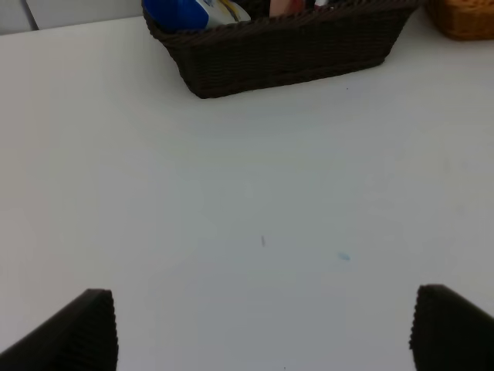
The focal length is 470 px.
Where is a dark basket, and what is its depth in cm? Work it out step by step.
Position in the image: (285, 46)
Edges: (168, 51), (394, 42)
Size in the image = sqrt((394 - 168)^2 + (51 - 42)^2) = 226 px
True size: about 24.9 cm
Distance from the camera = focal length * true size / size in the image = 470 * 24.9 / 226 = 51.8 cm
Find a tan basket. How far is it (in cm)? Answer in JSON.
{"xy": [467, 18], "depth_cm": 53.4}
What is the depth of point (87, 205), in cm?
45.0
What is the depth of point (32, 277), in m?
0.408
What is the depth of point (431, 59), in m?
0.562
